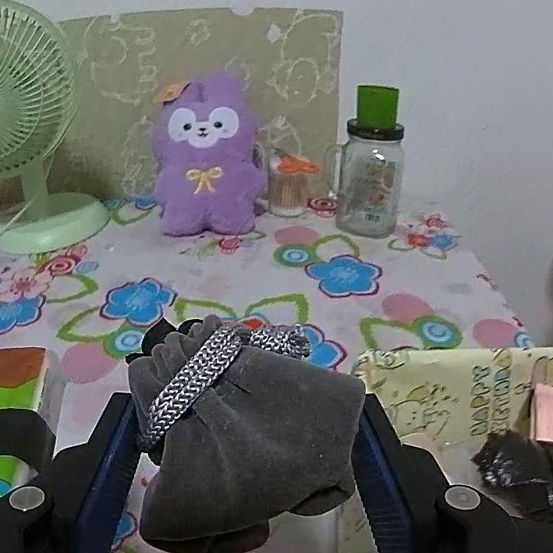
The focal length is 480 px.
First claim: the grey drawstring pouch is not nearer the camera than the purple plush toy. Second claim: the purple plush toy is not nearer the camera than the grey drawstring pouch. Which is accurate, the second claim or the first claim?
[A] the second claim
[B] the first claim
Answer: A
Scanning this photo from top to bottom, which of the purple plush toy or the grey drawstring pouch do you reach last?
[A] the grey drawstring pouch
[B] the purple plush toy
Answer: A
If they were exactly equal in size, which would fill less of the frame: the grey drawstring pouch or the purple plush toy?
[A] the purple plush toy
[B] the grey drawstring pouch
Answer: A
